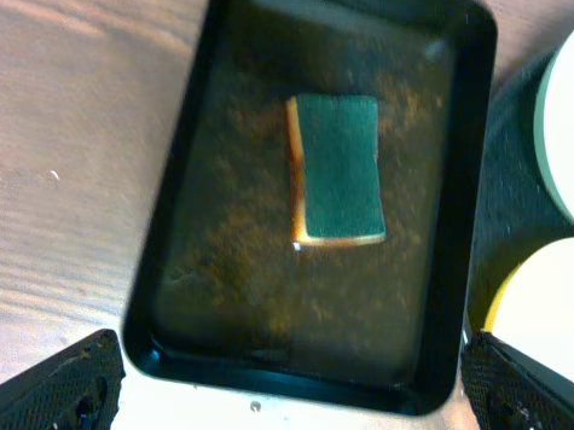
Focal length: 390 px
Input: I need the width of the sponge.
Output: 5.2 cm or so.
Input: Length of the sponge (longest side)?
Output: 9.1 cm end to end.
Input: How far away does the sponge sit from the point where this was shot?
Output: I'd estimate 24.0 cm.
